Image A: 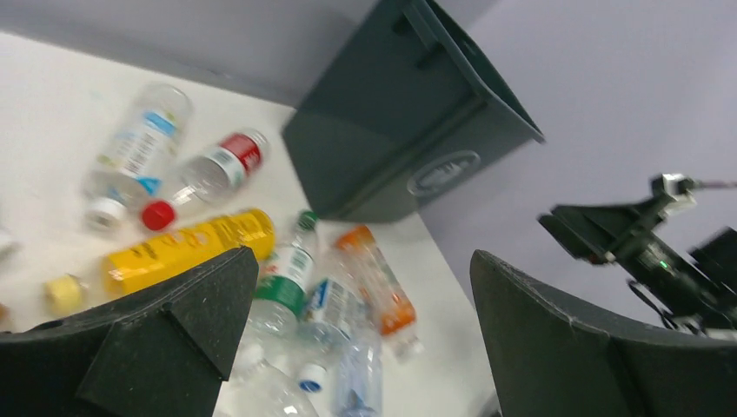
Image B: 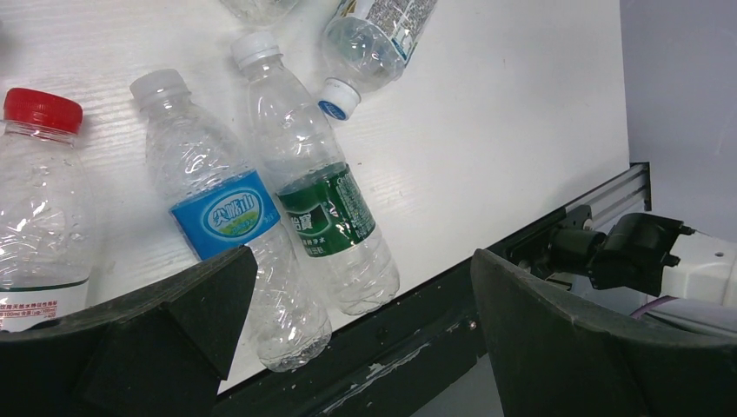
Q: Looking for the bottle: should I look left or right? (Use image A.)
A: left
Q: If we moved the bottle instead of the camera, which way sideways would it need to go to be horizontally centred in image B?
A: right
